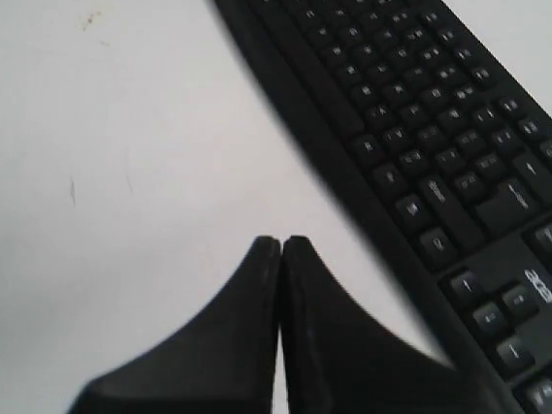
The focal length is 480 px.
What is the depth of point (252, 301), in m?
0.083
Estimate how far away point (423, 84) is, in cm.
31.3
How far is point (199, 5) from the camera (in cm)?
36.6
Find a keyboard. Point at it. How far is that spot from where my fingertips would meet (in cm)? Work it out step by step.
Where the fingertips would meet: at (281, 296), depth ≈ 12.0 cm
Keyboard: at (462, 180), depth ≈ 27.6 cm
Ahead = object depth − fingertip depth = 27.6 − 12.0 = 15.6 cm
Right of the fingertips ≈ 10.6 cm
Down from the fingertips ≈ -2.3 cm
Distance = √(ahead² + right² + down²) = √(15.6² + 10.6² + (-2.3)²) = 19.0 cm
